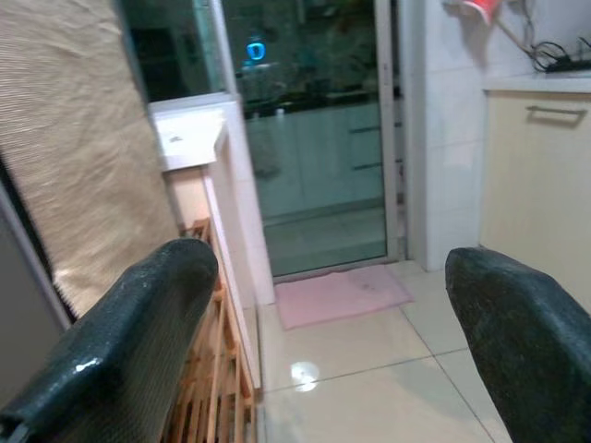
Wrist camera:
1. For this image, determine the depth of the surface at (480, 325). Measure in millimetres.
83
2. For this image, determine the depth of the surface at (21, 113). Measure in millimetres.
261
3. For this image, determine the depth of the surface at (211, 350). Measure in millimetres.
726
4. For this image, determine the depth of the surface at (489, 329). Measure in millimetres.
80
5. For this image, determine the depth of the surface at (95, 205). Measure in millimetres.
328
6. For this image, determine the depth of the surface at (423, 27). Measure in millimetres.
1164
